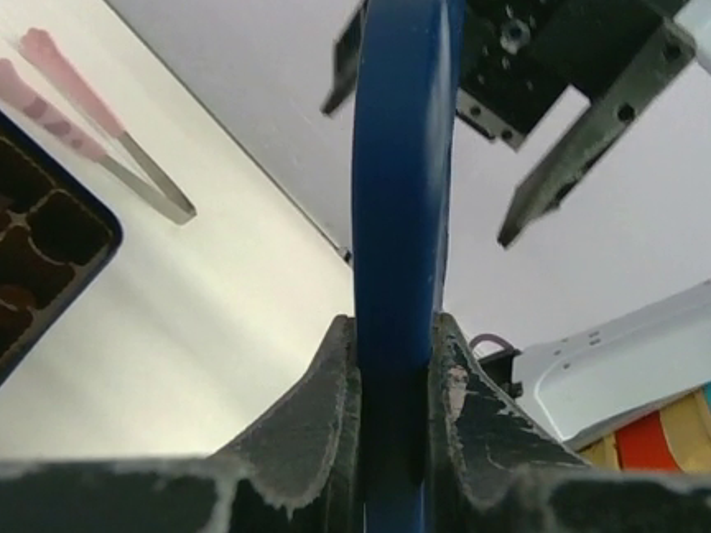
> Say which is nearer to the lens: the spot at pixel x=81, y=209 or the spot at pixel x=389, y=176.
The spot at pixel x=389, y=176 is nearer.
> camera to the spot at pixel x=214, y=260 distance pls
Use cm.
58.9 cm or so.
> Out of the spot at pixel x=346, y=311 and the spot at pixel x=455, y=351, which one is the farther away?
It would be the spot at pixel x=346, y=311.
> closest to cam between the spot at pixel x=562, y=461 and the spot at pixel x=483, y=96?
That would be the spot at pixel x=562, y=461.
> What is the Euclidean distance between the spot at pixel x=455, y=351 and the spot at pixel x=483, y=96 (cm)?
approx 26.3 cm
